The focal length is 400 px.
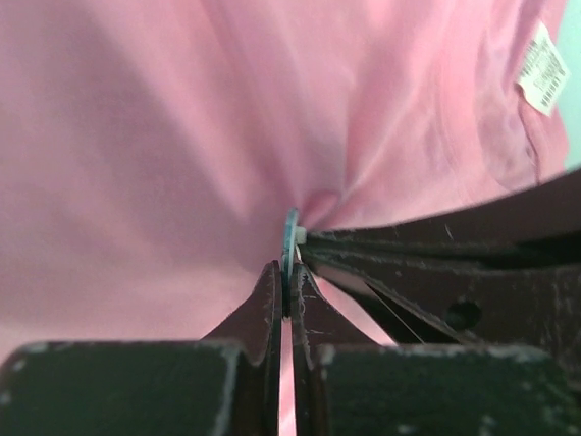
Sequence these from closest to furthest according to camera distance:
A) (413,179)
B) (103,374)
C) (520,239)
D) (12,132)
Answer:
1. (103,374)
2. (520,239)
3. (12,132)
4. (413,179)

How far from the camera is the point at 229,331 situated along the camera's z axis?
85 millimetres

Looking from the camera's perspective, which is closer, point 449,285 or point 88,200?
point 449,285

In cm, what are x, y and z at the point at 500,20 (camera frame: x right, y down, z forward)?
(10.1, -9.5, 19.0)

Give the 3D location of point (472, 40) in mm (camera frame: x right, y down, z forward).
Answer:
(82, -81, 180)

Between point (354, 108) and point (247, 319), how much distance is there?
0.10m

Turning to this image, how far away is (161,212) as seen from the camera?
0.447 feet

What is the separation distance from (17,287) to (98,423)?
0.11m

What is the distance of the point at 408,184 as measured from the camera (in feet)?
0.61

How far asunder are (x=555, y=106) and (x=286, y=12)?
0.604 feet

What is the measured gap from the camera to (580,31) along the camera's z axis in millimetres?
228

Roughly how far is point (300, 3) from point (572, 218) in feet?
0.35

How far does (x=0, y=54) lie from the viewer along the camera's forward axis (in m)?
0.11

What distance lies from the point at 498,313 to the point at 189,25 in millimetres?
121

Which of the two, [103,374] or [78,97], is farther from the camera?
[78,97]

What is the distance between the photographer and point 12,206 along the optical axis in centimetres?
11.5

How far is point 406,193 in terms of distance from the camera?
7.30 inches

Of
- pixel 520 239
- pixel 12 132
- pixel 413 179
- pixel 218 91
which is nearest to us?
pixel 520 239

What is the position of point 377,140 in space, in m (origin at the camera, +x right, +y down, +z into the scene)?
(0.037, -0.033, 0.167)

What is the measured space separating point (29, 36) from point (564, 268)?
0.469 ft

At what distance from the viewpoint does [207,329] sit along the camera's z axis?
0.503 ft

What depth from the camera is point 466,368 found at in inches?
1.29

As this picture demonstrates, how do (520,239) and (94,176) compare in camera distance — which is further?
(94,176)
